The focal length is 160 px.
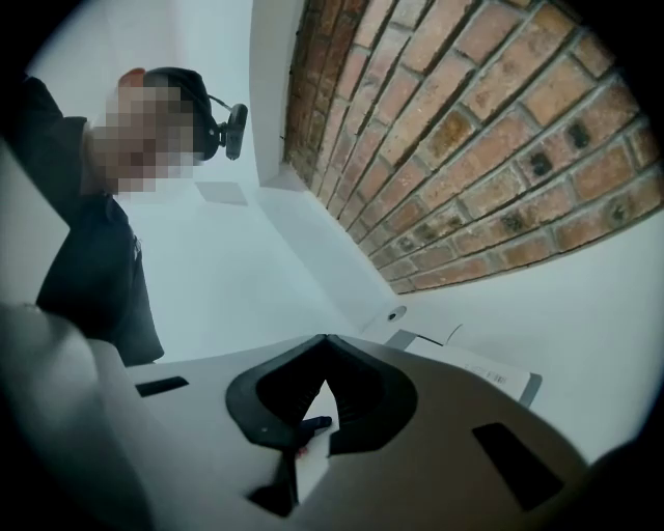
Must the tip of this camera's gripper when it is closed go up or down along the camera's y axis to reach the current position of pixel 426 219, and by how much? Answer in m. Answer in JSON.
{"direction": "up", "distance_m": 0.142}

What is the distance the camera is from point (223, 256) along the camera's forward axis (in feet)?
1.97

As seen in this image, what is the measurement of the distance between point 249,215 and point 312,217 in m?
0.33

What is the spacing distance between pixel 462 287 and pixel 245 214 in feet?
2.77

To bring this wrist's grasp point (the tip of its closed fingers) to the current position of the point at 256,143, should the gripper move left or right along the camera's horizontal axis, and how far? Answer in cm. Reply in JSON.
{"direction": "left", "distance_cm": 21.9}

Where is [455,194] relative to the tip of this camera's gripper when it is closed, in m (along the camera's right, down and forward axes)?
(0.230, -0.171, 0.116)

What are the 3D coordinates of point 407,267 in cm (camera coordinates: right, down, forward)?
(22.2, 1.8, 42.6)

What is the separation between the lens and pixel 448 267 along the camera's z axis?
0.32m

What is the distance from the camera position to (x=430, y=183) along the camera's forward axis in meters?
0.25

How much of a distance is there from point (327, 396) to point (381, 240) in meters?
0.44

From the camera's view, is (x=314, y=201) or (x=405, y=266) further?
(x=314, y=201)

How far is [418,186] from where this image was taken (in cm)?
27.2

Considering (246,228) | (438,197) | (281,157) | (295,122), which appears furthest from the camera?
(246,228)

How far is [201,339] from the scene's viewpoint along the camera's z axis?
1.613ft

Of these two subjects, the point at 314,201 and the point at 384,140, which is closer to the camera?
the point at 384,140

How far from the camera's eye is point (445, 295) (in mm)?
326

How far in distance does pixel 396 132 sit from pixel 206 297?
0.81 meters

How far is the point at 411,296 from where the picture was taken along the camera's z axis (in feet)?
1.50

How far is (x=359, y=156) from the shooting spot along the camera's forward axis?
0.33m

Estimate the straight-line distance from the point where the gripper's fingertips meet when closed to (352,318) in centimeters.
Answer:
42.9

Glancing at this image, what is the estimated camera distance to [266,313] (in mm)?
579

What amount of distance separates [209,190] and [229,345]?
672mm

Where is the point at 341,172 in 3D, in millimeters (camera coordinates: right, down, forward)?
(32, -250, 410)

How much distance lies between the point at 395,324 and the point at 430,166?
0.38 meters

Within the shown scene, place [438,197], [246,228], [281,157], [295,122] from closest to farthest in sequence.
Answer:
[438,197] < [295,122] < [281,157] < [246,228]

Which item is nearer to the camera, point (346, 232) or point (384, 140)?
point (384, 140)

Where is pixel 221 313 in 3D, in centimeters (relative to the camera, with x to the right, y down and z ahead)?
(-43.9, 21.4, 54.0)
